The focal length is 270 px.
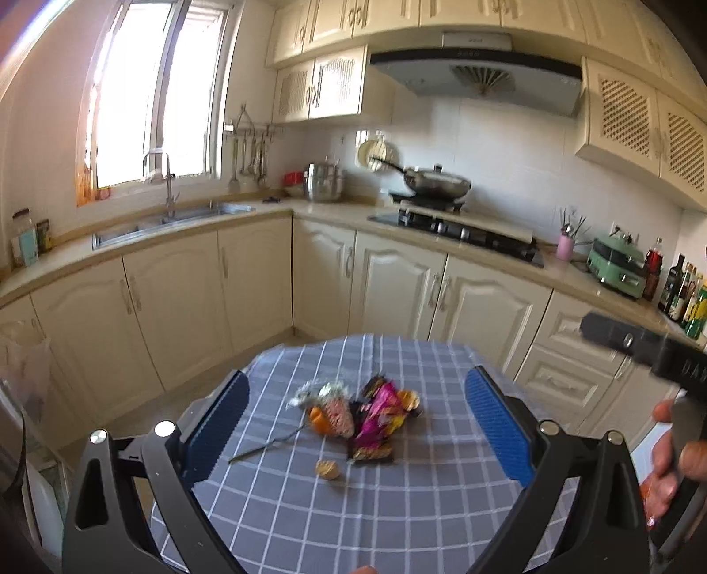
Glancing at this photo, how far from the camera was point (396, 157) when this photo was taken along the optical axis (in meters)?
1.481

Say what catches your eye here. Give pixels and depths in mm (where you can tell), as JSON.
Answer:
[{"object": "sink", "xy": [172, 220]}, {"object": "grey checked cloth", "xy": [397, 499], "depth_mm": 231}, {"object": "small peel scrap", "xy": [328, 469], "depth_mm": 248}, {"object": "thin stalk", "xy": [264, 446], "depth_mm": 279}, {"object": "green appliance", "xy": [616, 264]}, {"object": "pink wrapper", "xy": [376, 413], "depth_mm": 294}]

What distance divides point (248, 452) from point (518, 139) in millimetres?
1571

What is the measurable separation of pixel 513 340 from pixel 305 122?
5.651ft

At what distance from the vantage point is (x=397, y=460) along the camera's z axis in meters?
0.279

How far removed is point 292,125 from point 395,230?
1254mm

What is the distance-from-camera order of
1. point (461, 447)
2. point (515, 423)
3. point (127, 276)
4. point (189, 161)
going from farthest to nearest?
point (189, 161)
point (127, 276)
point (461, 447)
point (515, 423)

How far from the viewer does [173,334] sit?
97.1 cm

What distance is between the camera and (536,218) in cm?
112.6

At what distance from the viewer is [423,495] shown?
0.771ft

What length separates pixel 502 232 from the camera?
893mm

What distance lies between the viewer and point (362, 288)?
122.2cm

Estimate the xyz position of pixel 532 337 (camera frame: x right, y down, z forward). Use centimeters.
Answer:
(63.3, 14.9, 82.0)

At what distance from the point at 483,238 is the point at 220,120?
5.408 feet

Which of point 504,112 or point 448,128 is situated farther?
point 448,128

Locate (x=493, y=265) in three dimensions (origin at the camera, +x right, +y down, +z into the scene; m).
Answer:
(0.469, -0.102, 0.840)

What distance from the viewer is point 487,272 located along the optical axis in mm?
861

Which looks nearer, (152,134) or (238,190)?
(152,134)
